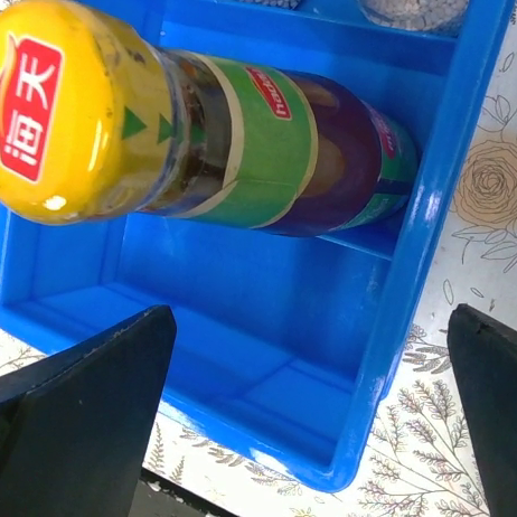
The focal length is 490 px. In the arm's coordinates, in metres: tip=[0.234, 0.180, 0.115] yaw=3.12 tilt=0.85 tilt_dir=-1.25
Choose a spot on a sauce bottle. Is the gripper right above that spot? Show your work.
Sauce bottle: at (120, 125)
Spot straight below the gripper: (387, 270)
Error right in the image ≈ 0.006 m, after correcting for the viewing angle (in raw pixels, the point is left of the landing spot)
Error up in the image ≈ 0.044 m
Image right, in the arm's axes = (cos(yaw), sin(yaw)) = (cos(3.12), sin(3.12)) = (-1.000, 0.022)
Image up, in the arm's axes = (-sin(yaw), cos(yaw)) = (-0.022, -1.000)
Move = error right × image right + error up × image up = 0.006 × (-1.000, 0.022) + 0.044 × (-0.022, -1.000) = (-0.007, -0.044) m
Target = tip + move = (0.234, 0.180) + (-0.007, -0.044) = (0.227, 0.136) m
Length of the move = √((-0.007)² + (-0.044)²) = 0.045 m
Lined up (within 0.02 m)? 0.045 ≥ 0.02, so no
